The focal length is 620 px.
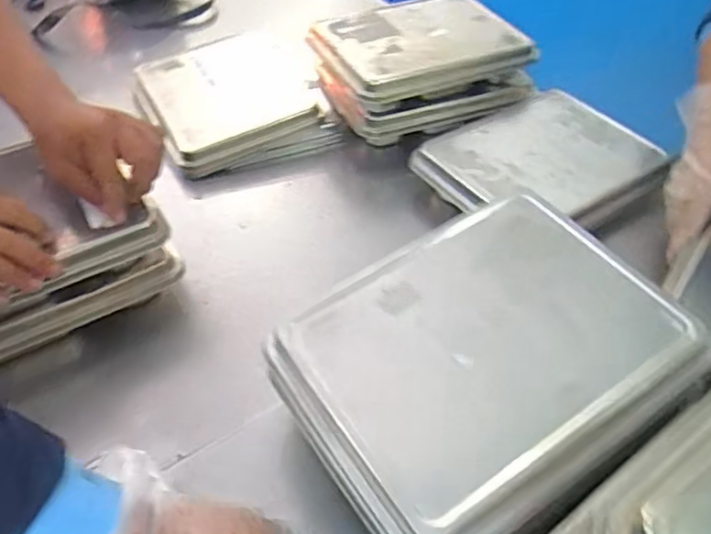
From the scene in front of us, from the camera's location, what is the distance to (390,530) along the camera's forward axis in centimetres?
39.9

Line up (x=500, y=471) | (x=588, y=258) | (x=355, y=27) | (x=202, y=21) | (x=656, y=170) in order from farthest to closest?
(x=202, y=21)
(x=355, y=27)
(x=656, y=170)
(x=588, y=258)
(x=500, y=471)

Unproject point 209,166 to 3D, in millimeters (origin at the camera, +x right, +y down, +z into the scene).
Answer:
(-202, -139, 860)

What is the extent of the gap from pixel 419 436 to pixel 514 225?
20.8 centimetres

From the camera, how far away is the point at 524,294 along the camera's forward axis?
0.486 m

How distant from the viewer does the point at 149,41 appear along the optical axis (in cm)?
120.0

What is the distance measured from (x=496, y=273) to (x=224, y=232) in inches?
15.76

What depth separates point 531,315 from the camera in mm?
474

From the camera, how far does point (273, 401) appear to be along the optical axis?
0.582 m

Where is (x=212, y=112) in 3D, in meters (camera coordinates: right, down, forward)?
(-0.226, -0.243, 0.979)

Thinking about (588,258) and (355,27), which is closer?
(588,258)

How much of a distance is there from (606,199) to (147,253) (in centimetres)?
53.8

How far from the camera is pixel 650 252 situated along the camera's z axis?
0.749 m

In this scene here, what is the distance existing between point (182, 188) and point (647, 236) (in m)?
0.595

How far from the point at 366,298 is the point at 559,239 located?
0.168 m

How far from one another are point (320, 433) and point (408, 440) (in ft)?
0.231

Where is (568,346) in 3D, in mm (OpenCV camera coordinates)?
(156, 58, 455)

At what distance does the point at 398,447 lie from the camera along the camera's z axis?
415 millimetres

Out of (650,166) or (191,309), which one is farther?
(650,166)

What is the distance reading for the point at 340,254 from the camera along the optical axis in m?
0.774

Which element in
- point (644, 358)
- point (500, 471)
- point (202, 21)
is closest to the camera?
point (500, 471)

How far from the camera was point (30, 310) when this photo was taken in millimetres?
611

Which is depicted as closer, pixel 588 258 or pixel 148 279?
pixel 588 258
